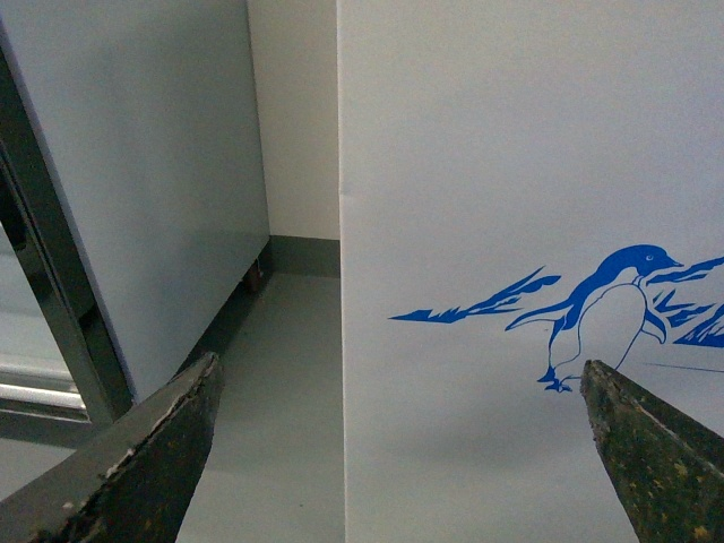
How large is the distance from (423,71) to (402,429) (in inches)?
10.94

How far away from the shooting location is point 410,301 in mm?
313

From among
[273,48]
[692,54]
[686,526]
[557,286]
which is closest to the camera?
[686,526]

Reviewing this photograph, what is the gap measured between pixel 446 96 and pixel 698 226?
0.165 metres

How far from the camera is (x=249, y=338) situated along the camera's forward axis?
929mm

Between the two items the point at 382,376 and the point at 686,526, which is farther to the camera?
the point at 382,376

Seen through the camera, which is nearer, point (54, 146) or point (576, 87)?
point (576, 87)

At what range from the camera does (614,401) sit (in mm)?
88

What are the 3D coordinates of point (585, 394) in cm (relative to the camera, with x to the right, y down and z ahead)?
(5.0, 2.6, 10.0)

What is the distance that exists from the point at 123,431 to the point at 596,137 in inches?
10.00

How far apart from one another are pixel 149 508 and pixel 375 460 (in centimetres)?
35.9

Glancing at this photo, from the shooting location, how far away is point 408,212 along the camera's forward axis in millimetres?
276

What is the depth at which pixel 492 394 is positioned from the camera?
0.349 m

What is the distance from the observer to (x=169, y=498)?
0.078 meters

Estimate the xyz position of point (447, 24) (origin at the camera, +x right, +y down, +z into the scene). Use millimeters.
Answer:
(41, -122, 216)

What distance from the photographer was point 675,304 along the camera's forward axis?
28.6 centimetres

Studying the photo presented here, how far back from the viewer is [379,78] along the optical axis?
9.19 inches

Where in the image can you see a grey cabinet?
(147, 170)
